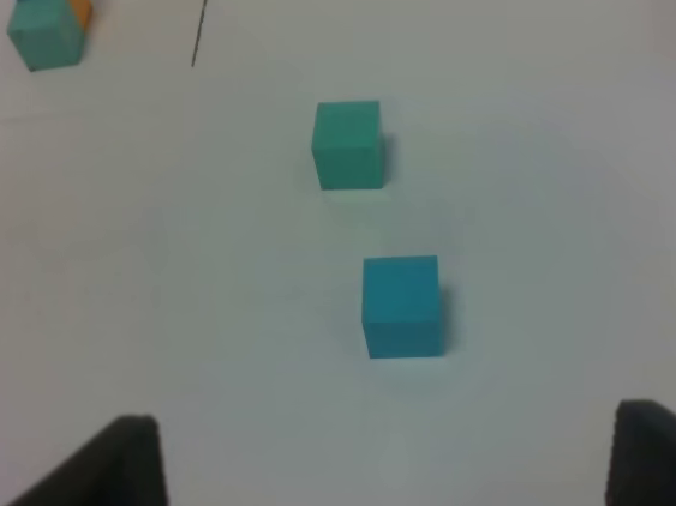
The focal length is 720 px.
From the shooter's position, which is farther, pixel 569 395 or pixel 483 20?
pixel 483 20

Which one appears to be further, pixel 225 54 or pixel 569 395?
pixel 225 54

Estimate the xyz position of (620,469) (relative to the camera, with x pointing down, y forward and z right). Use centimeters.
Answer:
(3.4, 11.4, 4.5)

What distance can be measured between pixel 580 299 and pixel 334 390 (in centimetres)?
14.2

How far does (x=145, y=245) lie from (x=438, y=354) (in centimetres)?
19.0

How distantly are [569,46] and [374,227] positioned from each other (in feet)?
0.715

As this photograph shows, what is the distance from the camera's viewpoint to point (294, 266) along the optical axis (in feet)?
1.381

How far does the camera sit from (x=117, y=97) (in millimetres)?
534

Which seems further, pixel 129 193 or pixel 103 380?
pixel 129 193

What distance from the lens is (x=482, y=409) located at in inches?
13.91

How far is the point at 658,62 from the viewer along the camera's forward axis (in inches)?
19.93

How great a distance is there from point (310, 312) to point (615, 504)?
290 mm

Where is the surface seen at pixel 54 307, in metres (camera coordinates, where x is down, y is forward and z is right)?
(0.031, 0.417, -0.161)

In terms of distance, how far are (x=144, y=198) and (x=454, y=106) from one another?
0.708 ft

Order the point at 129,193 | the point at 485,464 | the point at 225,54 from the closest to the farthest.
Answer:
1. the point at 485,464
2. the point at 129,193
3. the point at 225,54

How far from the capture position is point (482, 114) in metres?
0.490

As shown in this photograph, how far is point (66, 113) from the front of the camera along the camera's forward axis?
1.729 ft

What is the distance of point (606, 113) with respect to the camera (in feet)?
1.570

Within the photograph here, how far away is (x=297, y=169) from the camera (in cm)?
47.2

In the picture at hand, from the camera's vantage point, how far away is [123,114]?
0.521 m

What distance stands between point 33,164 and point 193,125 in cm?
11.0

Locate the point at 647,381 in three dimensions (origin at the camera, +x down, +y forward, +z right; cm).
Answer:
(6.4, 35.5, 15.2)

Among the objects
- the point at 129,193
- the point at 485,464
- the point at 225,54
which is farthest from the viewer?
the point at 225,54
